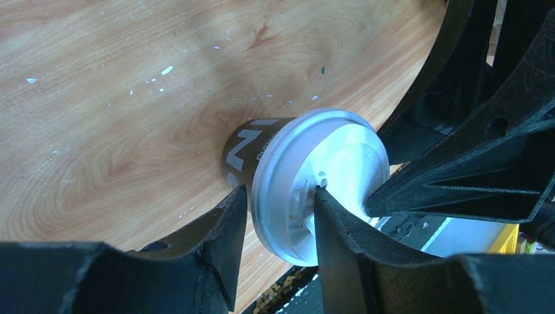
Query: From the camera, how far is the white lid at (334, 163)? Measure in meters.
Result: It's roughly 0.142 meters from the lens.
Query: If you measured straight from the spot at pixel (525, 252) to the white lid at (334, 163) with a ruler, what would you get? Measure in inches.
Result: approx 29.0 inches
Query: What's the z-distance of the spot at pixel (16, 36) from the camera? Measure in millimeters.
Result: Somewhere near 144 millimeters.
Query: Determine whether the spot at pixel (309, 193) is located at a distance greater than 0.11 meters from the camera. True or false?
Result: True
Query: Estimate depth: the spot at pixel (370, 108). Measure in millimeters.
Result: About 297 millimeters.
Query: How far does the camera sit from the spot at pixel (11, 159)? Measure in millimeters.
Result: 153 millimeters or so.
